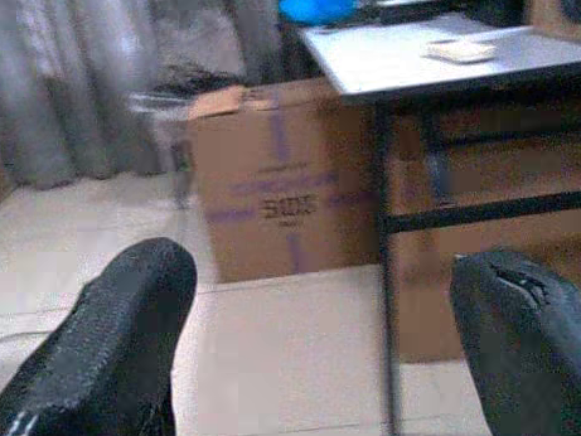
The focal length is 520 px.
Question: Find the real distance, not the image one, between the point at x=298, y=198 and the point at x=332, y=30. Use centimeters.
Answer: 42 centimeters.

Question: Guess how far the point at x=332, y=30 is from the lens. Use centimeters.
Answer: 120 centimeters.

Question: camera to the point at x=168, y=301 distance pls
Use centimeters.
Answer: 9 centimeters.

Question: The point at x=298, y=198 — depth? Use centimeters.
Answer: 136 centimeters.

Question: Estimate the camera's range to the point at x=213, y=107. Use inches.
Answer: 52 inches.

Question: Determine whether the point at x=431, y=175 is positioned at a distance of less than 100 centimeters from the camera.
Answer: Yes.

